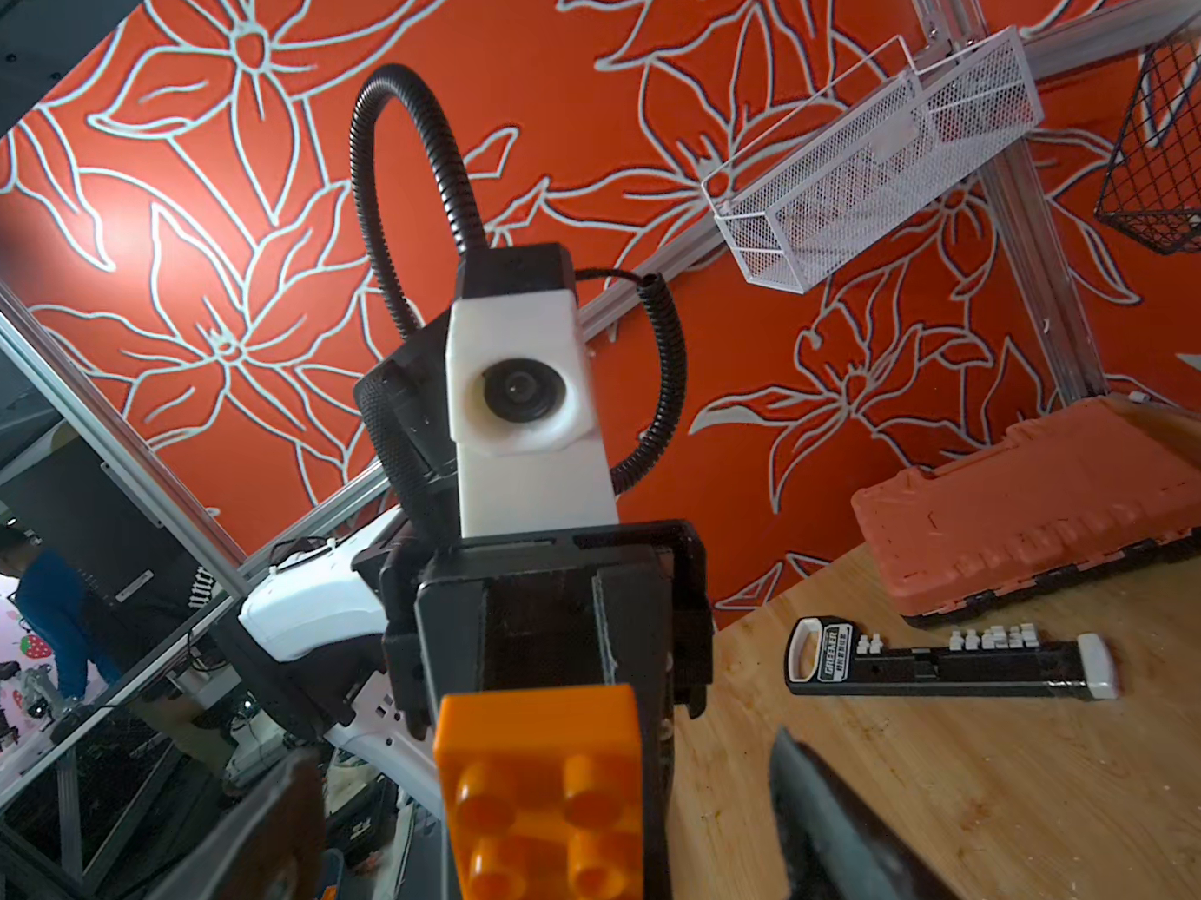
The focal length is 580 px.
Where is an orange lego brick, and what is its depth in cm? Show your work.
Position in the image: (539, 752)
Edges: (450, 835), (642, 831)
Span in the image = √((642 − 450)² + (835 − 831)²) = 192 px
Real span ≈ 3.2 cm
Depth = focal length × real span / span in the image = 580 × 3.2 / 192 = 9.7 cm
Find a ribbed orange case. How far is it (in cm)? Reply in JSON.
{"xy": [1072, 498], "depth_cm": 56.0}
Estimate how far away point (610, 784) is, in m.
0.09
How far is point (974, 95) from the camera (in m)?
0.51
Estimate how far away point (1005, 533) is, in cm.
57.4
